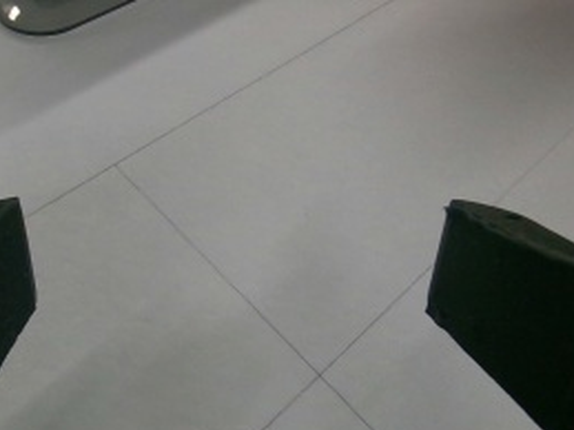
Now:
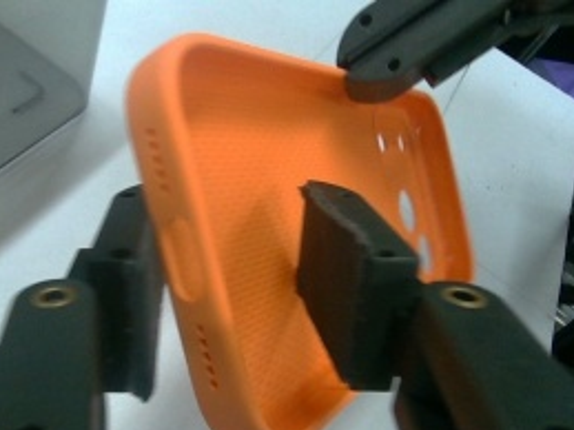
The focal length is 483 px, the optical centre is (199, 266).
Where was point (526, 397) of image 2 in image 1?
on the gripper
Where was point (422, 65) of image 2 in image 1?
moved
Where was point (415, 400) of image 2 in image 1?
on the gripper
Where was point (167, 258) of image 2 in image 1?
moved
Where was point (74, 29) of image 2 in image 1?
out of view
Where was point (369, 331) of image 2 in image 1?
on the gripper
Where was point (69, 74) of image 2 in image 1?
out of view
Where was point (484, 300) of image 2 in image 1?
on the gripper
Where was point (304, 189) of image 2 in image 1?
on the gripper
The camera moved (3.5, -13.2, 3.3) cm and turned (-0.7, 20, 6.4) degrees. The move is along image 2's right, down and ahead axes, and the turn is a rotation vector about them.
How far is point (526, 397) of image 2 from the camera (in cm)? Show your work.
Same point in image 1: it moves with the camera, so can't triangulate
Estimated depth ≈ 5.7 cm
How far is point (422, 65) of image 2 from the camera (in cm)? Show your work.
Same point in image 1: it moved, so can't triangulate
Estimated depth ≈ 12.4 cm
